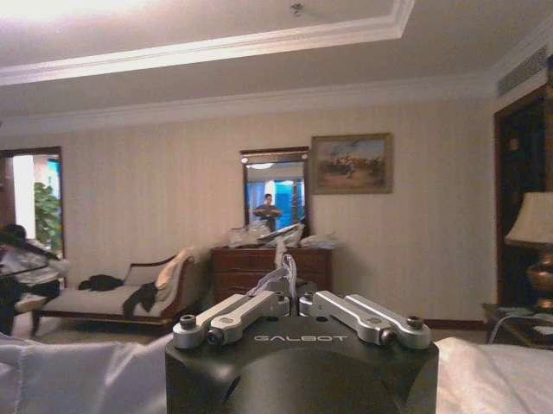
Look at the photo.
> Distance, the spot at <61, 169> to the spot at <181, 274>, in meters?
2.40 m
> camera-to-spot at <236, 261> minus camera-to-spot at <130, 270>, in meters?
-0.70 m
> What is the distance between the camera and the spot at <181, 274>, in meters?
3.13 m
